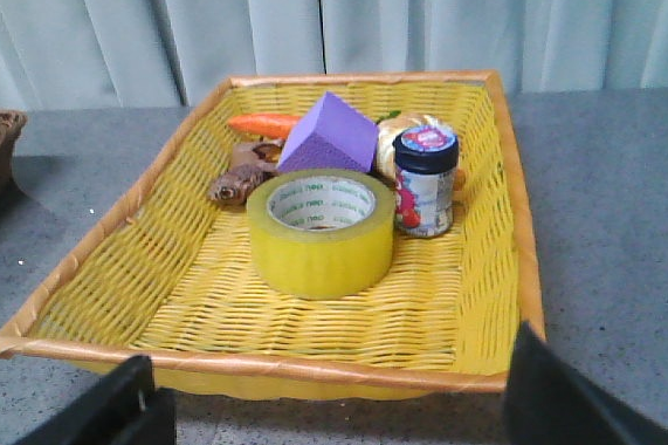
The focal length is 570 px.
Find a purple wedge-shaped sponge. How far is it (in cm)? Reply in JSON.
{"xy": [329, 134], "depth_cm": 47.3}
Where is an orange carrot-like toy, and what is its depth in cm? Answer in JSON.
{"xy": [264, 124], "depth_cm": 56.4}
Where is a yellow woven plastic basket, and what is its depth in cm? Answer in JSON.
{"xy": [246, 370], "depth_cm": 28.9}
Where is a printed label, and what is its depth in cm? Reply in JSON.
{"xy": [426, 182], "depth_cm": 43.3}
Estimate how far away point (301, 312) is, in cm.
40.3
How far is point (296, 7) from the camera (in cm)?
67.2
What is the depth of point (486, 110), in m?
0.535
